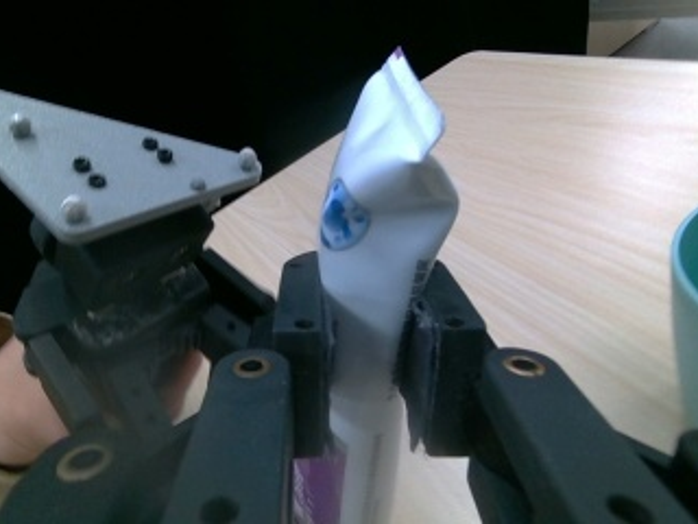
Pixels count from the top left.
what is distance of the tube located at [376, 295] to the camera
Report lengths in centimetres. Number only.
8.3
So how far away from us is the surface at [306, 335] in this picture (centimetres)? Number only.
7.5
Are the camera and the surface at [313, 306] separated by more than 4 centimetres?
Yep
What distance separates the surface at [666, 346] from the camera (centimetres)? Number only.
25.2
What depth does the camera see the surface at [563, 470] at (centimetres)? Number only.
5.3
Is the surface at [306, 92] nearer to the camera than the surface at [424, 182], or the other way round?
surface at [424, 182]
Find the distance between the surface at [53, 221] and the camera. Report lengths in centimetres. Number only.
12.0
